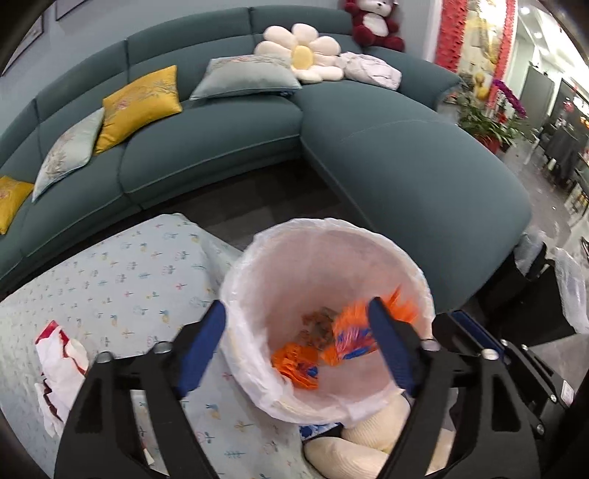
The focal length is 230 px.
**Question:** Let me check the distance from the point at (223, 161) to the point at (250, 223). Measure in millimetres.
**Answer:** Just about 281 millimetres.

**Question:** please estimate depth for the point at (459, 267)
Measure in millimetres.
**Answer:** Its depth is about 370 millimetres.

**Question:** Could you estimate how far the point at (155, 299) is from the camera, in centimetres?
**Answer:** Depth: 26.2 centimetres.

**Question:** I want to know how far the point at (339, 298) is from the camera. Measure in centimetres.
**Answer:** I'd estimate 41.8 centimetres.

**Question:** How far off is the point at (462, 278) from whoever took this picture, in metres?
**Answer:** About 0.366 metres from the camera.

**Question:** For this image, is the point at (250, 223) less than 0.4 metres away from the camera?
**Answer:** no

